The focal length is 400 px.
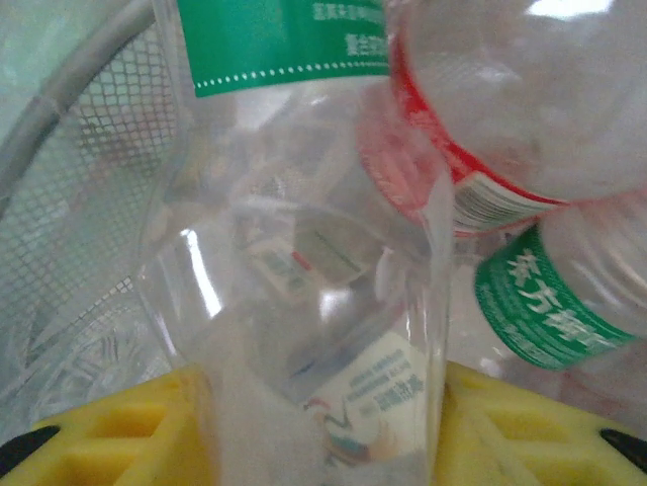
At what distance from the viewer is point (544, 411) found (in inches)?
2.72

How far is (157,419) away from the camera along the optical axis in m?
0.071

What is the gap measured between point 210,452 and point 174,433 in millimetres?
12

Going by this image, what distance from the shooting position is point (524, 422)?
7.0 cm

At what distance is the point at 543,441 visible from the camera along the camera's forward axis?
0.061 meters

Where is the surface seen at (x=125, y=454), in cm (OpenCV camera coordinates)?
(-2.9, 3.1, 5.9)

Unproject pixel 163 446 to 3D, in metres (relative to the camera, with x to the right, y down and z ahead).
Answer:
(-0.024, 0.030, 0.059)

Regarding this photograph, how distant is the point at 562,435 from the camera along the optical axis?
0.063 m

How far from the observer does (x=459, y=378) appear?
0.273 feet

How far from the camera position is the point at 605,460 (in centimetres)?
5.6

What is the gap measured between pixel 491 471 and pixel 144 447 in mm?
51

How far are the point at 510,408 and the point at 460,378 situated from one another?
0.52 inches

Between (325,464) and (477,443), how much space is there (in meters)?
0.025

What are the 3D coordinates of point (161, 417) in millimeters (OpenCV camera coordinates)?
(-29, 31, 71)

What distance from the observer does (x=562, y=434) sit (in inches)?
2.49

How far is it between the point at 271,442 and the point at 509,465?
36mm

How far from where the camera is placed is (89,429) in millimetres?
63
